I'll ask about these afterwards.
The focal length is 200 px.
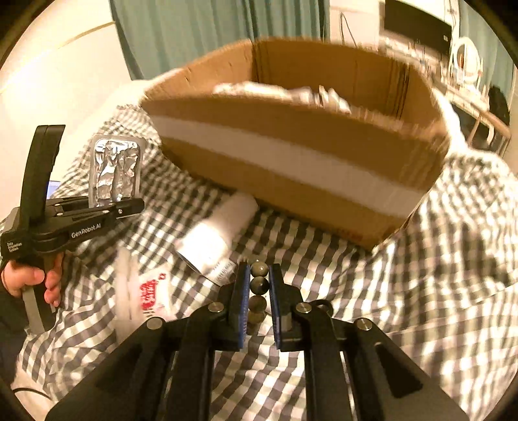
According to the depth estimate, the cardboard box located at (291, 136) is 12.8 centimetres from the camera.
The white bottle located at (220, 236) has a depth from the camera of 20.2 centimetres.
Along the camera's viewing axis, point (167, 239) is 24.1 centimetres out.
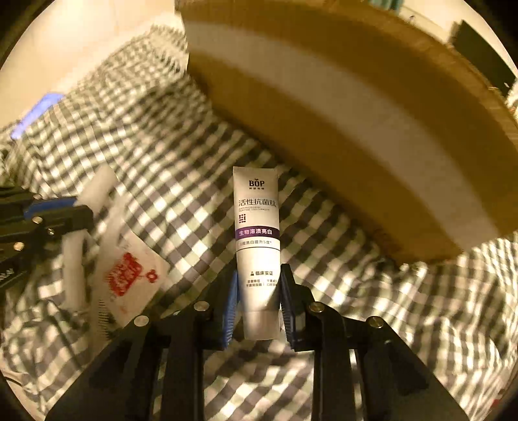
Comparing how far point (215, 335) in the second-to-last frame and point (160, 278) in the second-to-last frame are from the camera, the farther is point (160, 278) in the second-to-last frame.
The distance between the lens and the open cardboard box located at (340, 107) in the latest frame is 8.3 centimetres.
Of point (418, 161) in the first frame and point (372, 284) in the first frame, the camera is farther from point (372, 284) in the first frame.
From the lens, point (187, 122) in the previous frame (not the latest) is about 17.0 centimetres away.
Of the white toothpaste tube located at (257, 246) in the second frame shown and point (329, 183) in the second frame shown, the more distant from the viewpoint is point (329, 183) in the second frame shown.
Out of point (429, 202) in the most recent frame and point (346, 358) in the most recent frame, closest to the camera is point (346, 358) in the most recent frame.
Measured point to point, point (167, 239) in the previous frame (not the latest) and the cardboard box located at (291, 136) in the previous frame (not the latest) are 20.0 centimetres apart.
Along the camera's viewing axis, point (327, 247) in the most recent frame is 15.3 centimetres out.
